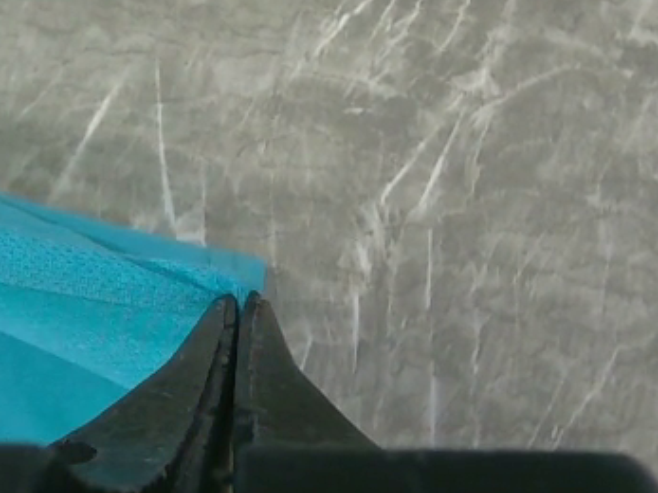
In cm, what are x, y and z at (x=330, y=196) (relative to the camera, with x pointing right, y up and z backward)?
(0.0, 1.7, -24.5)

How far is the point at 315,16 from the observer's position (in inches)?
9.70

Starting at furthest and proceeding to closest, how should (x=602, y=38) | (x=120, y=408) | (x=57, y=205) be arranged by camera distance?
(x=602, y=38), (x=57, y=205), (x=120, y=408)

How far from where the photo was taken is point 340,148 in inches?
9.72

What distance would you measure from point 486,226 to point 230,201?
8.9 cm

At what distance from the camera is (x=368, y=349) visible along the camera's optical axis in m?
0.247

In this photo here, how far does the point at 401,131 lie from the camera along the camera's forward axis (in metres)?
0.253

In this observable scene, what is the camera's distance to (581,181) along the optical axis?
272mm

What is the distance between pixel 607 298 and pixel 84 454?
0.771 ft

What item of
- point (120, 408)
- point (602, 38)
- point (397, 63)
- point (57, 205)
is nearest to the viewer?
point (120, 408)

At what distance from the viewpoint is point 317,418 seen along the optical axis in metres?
0.088

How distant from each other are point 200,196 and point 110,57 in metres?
0.051

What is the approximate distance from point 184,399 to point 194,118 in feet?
0.510

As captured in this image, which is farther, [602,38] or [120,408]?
[602,38]

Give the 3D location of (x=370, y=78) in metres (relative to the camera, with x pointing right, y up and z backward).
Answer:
(0.014, 0.056, -0.251)

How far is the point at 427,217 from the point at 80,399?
0.413ft

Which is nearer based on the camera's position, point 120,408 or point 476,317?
point 120,408

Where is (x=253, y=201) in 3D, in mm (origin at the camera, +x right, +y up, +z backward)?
(-25, 14, -238)

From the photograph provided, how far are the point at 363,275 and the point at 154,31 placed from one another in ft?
0.339

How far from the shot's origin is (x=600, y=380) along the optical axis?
0.271m

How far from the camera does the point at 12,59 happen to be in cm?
21.8

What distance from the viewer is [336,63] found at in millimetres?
248

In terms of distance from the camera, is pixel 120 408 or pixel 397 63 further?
pixel 397 63
